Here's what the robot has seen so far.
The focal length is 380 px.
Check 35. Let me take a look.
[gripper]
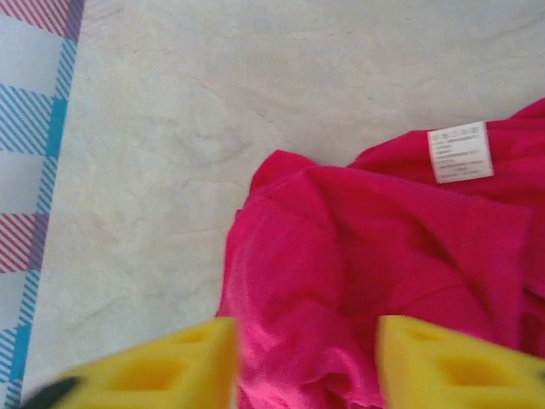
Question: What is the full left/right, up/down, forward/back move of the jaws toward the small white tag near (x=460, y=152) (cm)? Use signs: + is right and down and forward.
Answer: +8.6, -0.1, +12.9

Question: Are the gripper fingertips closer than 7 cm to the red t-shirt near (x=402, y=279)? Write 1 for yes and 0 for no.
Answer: 0

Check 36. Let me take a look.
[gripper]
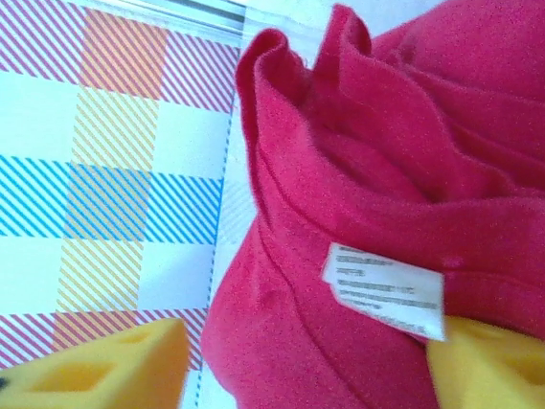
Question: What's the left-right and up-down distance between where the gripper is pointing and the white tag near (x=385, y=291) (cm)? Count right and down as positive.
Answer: +1.6, -1.8

